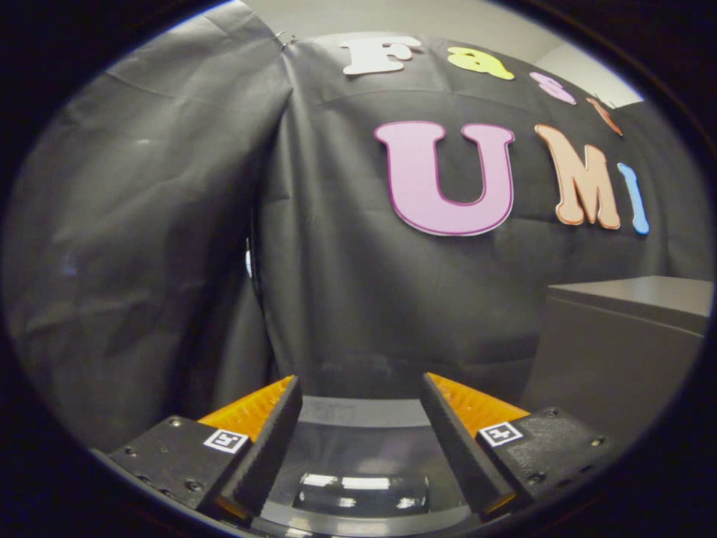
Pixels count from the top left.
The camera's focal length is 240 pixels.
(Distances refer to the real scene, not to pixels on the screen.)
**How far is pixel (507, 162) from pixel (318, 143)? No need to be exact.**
40 cm.

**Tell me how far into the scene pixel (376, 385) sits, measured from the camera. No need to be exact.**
47 cm.

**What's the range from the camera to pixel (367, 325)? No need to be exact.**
46 cm.

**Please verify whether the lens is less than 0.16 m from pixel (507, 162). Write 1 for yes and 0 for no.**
0

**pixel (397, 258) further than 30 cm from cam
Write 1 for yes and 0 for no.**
1

